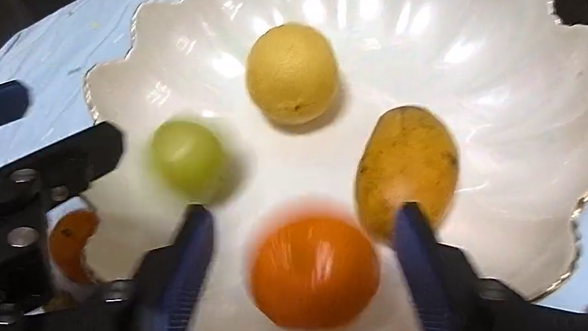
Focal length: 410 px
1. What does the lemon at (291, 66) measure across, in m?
0.050m
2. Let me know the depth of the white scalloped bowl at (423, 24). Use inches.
10.4in
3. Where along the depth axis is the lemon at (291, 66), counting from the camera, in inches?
8.3in
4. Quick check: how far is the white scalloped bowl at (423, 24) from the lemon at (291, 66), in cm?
10.8cm
